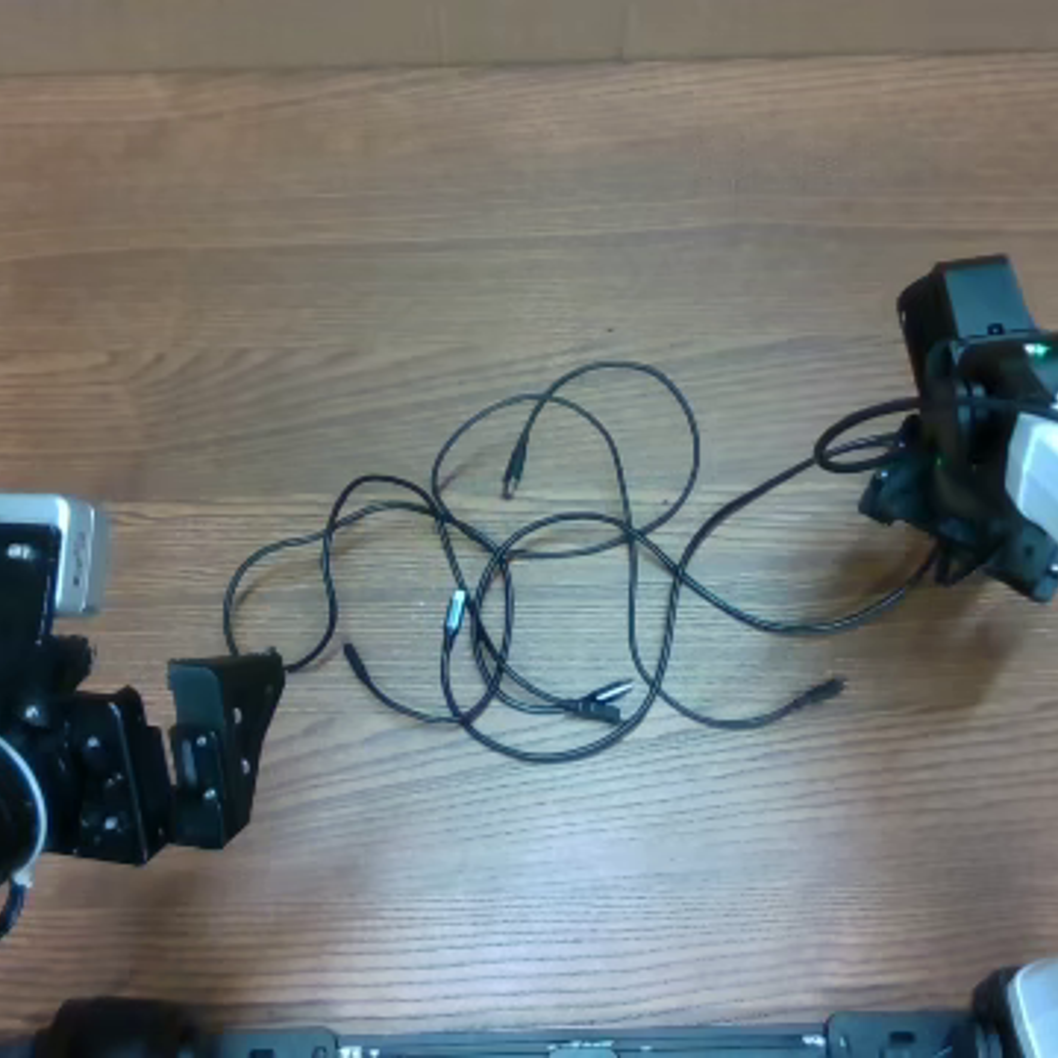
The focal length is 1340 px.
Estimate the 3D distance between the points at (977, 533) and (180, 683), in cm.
47.0
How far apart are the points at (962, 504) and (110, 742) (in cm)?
45.9
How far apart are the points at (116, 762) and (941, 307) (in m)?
0.48
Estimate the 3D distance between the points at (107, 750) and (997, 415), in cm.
40.7
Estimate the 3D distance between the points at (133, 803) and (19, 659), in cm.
7.4
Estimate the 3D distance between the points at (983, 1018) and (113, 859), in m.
0.47
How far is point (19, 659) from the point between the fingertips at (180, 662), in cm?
8.5
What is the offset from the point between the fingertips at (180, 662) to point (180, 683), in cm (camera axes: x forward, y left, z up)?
-9.2, -2.2, 0.2
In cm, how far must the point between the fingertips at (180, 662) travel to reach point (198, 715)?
9.6
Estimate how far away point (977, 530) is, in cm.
74.2
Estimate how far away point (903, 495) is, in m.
0.79
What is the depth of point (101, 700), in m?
0.45
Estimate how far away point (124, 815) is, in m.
0.47
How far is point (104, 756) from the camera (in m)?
0.46
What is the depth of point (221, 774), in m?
0.47
